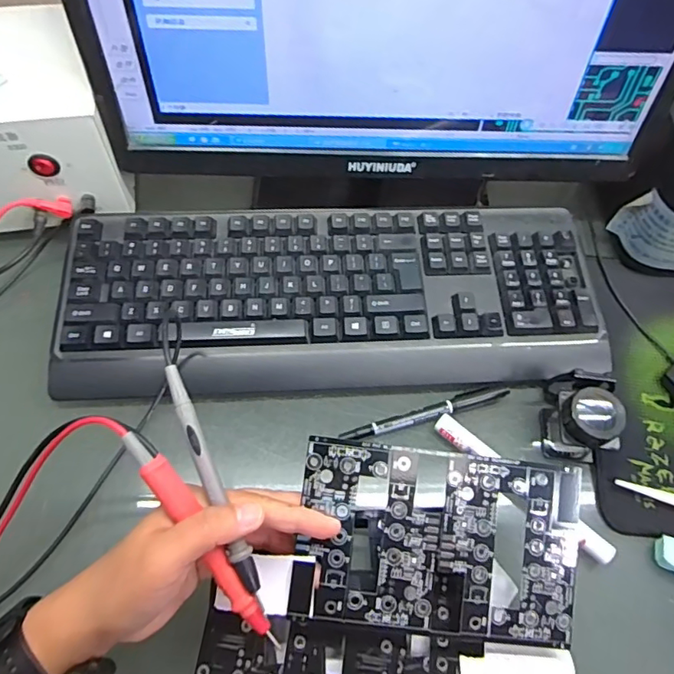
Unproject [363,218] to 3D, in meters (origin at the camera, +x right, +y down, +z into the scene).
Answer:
(0.023, -0.101, 0.451)

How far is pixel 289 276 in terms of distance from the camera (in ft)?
1.40

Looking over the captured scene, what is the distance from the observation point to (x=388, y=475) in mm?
311

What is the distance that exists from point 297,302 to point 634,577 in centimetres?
30.7

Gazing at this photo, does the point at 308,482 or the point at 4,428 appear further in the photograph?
the point at 4,428

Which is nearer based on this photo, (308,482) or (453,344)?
(308,482)

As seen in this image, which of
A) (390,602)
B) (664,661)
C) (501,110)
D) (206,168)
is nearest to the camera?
(390,602)

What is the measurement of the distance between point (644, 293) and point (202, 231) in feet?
1.30

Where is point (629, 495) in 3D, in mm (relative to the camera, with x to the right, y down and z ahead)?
(213, 116, 384)

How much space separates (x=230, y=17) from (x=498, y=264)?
0.897 feet

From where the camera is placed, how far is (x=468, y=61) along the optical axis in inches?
15.04

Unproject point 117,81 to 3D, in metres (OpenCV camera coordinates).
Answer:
(-0.162, -0.188, 0.388)

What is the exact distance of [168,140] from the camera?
0.43 m

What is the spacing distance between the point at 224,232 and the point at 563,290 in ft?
0.94

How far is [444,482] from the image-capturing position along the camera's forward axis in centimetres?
31.2

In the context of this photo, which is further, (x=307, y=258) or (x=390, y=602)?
(x=307, y=258)

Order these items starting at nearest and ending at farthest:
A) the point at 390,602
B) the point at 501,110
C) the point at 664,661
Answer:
the point at 390,602 → the point at 664,661 → the point at 501,110

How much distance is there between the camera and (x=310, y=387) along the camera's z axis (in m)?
0.42

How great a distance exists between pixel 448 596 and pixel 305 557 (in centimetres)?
9.6

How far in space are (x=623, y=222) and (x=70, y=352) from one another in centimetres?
48.3

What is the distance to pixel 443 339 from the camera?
420mm

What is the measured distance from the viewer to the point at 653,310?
1.542 feet

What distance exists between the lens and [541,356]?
0.43m
